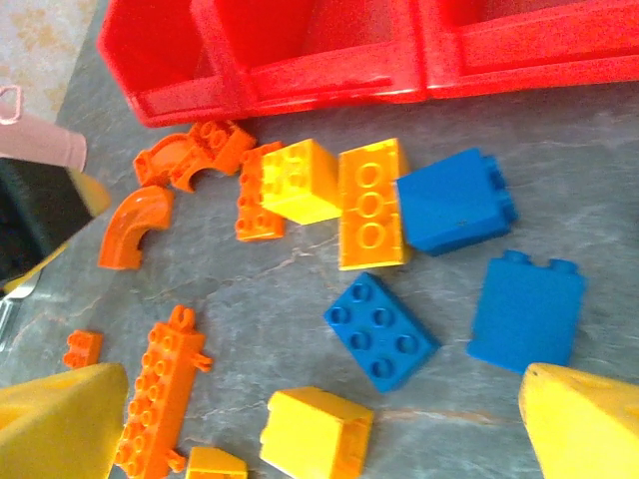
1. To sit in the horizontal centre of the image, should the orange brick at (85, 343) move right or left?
right
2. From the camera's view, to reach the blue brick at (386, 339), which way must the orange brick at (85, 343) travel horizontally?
right
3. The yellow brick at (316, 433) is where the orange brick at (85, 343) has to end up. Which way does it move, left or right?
right
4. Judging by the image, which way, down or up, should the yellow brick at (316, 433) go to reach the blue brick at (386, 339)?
up
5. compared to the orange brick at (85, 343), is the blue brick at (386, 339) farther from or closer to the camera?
closer
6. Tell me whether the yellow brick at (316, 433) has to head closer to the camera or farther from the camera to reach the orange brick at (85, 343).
farther
